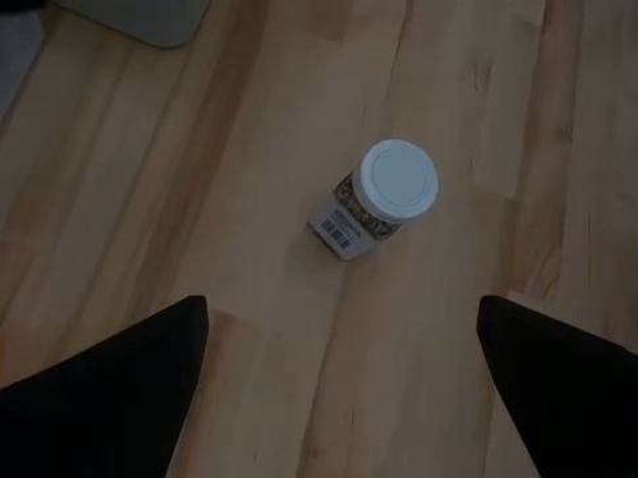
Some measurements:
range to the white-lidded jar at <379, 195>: 22 cm
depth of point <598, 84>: 43 cm
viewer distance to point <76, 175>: 29 cm
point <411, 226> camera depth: 35 cm
